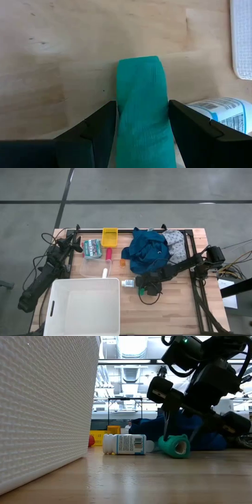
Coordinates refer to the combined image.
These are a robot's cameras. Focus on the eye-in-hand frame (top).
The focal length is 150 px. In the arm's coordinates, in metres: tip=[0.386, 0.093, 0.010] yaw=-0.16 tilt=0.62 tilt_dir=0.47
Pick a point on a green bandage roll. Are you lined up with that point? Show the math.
Green bandage roll: at (142, 107)
Going straight down, the gripper lands at: (145, 109)
Error right in the picture ≈ -0.007 m
Error up in the picture ≈ 0.003 m
Picture right, in the arm's axes = (cos(yaw), sin(yaw)) = (cos(-0.16), sin(-0.16)) = (0.987, -0.159)
Picture up, in the arm's axes = (-sin(yaw), cos(yaw)) = (0.159, 0.987)
Move = error right · picture right + error up · picture up = -0.007 · (0.987, -0.159) + 0.003 · (0.159, 0.987) = (-0.006, 0.004) m
Goal = tip + move = (0.386, 0.093) + (-0.006, 0.004) = (0.380, 0.097) m
Length of the move = √((-0.006)² + 0.004²) = 0.007 m
Lined up (within 0.02 m)? 0.007 < 0.02, so yes
